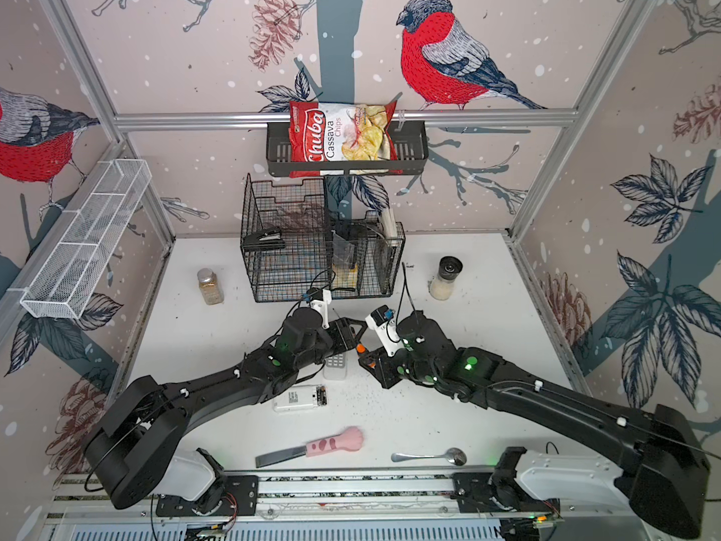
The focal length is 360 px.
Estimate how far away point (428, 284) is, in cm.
108.8
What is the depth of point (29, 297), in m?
0.65
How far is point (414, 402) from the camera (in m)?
0.88
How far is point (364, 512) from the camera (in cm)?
73.1
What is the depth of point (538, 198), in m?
1.14
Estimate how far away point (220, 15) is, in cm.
80.0
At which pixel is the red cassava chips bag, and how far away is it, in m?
(319, 132), 0.879 m
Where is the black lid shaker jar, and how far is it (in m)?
(441, 288), 1.029 m
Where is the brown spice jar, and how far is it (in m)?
(211, 292), 1.018 m
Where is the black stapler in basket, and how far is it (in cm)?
(272, 240), 90.9 cm
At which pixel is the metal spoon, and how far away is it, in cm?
(456, 456), 80.7 cm
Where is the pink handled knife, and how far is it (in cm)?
(348, 438), 80.4 cm
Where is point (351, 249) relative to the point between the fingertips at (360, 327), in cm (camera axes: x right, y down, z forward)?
-0.7, -18.3, 17.0
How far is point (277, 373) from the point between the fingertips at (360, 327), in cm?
25.7
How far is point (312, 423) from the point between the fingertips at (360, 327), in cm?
25.8
